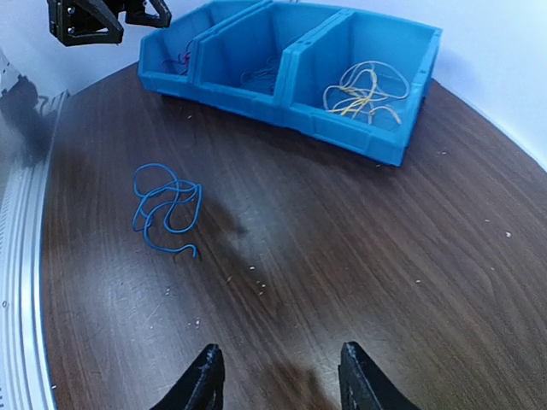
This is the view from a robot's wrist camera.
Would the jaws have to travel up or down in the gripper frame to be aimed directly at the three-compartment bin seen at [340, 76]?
Up.
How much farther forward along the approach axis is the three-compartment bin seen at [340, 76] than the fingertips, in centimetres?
41.7 centimetres.
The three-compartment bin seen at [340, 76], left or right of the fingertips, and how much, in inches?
Right: 3.9 inches.
